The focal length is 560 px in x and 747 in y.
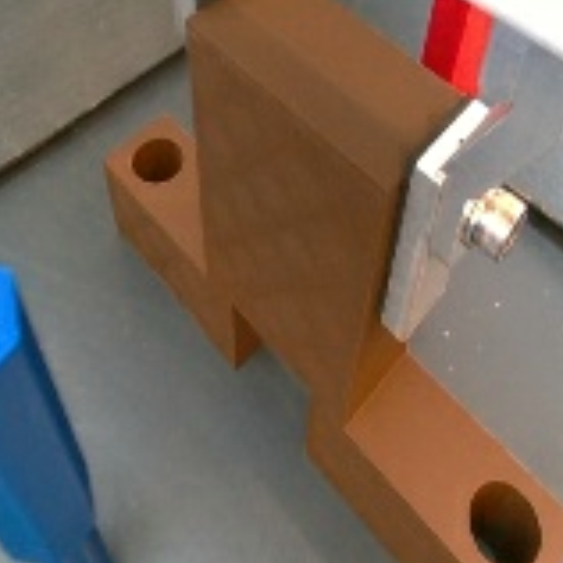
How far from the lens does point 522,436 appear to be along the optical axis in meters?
0.20

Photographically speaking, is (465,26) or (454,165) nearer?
(454,165)

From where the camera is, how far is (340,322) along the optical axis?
0.14 m

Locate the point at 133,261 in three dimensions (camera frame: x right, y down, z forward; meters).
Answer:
(-0.060, -0.006, 0.227)

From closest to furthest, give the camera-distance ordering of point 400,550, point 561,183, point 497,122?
point 497,122
point 400,550
point 561,183

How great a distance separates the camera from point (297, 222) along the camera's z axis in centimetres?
14.3

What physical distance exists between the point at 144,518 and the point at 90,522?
0.05 metres

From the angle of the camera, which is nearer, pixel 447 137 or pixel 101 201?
pixel 447 137

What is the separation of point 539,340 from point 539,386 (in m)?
0.02

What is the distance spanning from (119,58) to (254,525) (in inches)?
7.21

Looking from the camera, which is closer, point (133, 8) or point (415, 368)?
point (415, 368)

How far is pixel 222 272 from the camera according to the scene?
0.18 meters

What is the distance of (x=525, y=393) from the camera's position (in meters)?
0.20

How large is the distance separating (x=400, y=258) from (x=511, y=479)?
0.257 feet

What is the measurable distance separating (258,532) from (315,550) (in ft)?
0.06

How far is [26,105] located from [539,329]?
0.749 ft

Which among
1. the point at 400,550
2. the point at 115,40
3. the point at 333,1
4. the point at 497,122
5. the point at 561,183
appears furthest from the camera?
the point at 115,40

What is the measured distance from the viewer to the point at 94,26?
26.4 centimetres

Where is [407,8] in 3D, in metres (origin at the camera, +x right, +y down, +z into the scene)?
(0.061, -0.098, 0.273)

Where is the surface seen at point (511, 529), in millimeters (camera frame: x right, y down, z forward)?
(74, 60, 177)

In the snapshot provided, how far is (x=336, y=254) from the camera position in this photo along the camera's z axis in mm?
136

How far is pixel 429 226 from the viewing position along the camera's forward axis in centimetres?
11.7

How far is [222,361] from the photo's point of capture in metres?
0.20
